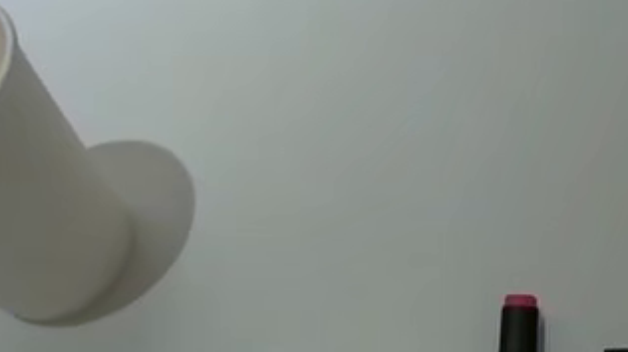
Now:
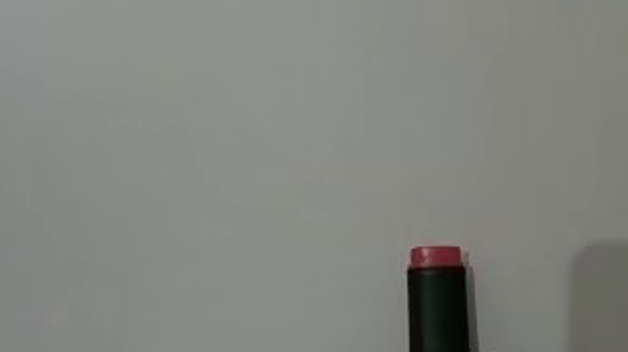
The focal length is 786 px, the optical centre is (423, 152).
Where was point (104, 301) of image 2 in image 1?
out of view
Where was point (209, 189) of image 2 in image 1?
[358, 302]
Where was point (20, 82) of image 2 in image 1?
[228, 258]
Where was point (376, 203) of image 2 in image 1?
[467, 294]
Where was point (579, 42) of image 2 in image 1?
[579, 178]
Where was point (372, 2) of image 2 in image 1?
[444, 176]
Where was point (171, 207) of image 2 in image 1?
[335, 317]
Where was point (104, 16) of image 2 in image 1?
[276, 211]
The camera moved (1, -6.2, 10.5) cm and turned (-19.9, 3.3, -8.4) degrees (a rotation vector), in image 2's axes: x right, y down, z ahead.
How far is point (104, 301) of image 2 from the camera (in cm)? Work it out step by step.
In image 1: out of view, so can't triangulate
Depth by eye ≈ 18.9 cm
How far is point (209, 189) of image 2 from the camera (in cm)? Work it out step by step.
In image 1: (358, 302)
Lens distortion: small
Without the rotation = (358, 302) rotated by (19.9, -3.3, 8.4) degrees = (311, 13)
Shift in y = 13 - 189 = -176 px
Pixels from centre = 13 - 152 = -139 px
Depth = (focal length · move down - pixels from centre · move ahead) / shift = (786 · (-6.2) - (-139) · 10.5) / (-176) = (-4873.2 - (-1459.5)) / (-176) = -3413.7 / (-176) = 19.4 cm
